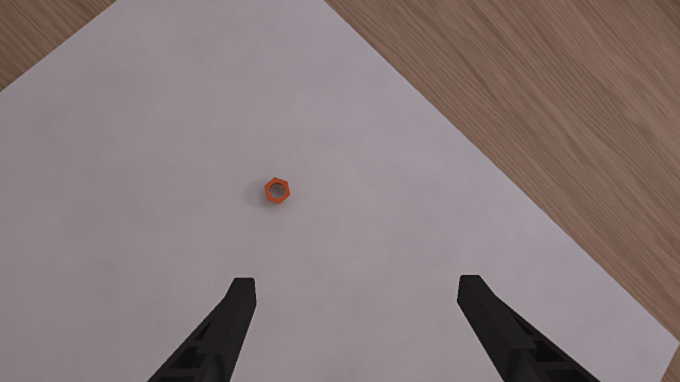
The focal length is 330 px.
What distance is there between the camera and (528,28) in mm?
290

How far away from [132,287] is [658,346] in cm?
42.0

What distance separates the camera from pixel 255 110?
0.23 m

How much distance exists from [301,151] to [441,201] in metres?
0.12

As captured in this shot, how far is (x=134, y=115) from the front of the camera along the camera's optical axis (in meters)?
0.22

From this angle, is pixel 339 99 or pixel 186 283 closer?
pixel 186 283

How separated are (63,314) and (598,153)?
0.42 metres

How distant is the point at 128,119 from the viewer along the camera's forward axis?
216 mm

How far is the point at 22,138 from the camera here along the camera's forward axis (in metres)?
0.20

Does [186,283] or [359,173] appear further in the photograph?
[359,173]

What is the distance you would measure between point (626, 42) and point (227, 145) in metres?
0.38

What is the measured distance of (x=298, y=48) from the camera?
244 millimetres

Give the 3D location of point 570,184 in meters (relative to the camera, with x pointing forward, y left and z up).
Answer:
(0.283, -0.199, 0.006)

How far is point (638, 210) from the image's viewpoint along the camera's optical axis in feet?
0.97

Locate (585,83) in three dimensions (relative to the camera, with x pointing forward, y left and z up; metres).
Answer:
(0.297, -0.224, 0.098)

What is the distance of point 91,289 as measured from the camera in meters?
0.20

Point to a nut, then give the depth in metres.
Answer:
[281, 183], 0.223 metres

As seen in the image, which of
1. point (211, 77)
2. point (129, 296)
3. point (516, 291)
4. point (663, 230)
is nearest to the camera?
point (129, 296)
